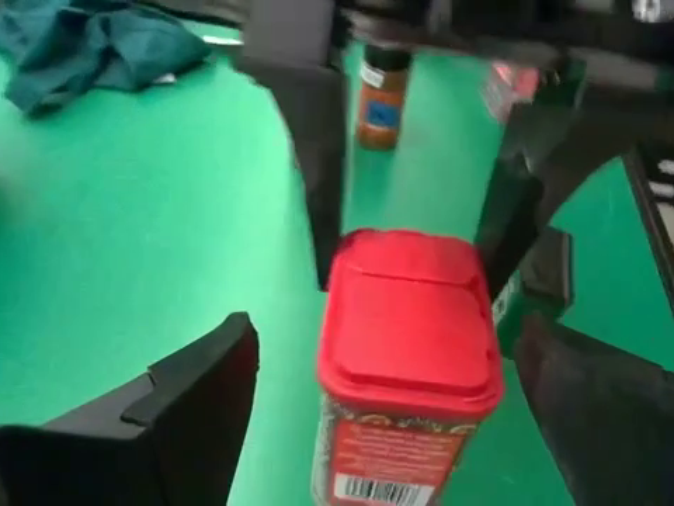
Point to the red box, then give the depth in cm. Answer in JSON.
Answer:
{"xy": [409, 345], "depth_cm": 11.5}

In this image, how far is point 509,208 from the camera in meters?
0.139

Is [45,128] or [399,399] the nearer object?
[399,399]

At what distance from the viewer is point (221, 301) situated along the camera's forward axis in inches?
13.08

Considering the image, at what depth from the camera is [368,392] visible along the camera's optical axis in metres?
0.109

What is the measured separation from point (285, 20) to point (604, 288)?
35.0 cm

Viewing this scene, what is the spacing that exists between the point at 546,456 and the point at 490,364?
8.32 inches

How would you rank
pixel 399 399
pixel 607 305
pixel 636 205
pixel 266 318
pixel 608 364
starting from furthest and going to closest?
pixel 636 205
pixel 607 305
pixel 266 318
pixel 399 399
pixel 608 364

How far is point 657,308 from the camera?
1.163 feet

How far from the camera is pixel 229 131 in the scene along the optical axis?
455 millimetres

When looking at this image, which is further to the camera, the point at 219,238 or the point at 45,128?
the point at 45,128

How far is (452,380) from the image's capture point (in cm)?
10.8

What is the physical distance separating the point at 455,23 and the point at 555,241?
196 millimetres

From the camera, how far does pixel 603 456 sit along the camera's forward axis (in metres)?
0.073

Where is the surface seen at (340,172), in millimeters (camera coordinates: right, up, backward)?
(1, 24, -134)

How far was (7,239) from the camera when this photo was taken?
0.353 meters

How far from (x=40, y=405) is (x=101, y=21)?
1.373ft

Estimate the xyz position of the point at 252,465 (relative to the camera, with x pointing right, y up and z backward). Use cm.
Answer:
(-5.0, -12.4, -26.4)
